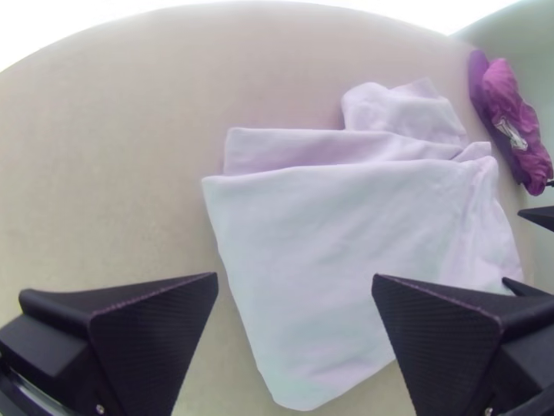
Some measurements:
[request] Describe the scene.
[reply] A piece of pale, whitish fabric lies partly folded on a light, curved-edged surface. Two dark gripper fingers reach in from the bottom of the view. A bright purple fabric-like item is near the upper right.
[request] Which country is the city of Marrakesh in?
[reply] Morocco
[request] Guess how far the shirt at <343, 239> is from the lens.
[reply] about 14.9 cm
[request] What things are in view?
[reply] Pale folded fabric, a purple item, a round table, gripper fingers
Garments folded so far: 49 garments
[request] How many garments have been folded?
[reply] 49 garments
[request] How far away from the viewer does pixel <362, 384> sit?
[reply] about 21.1 cm
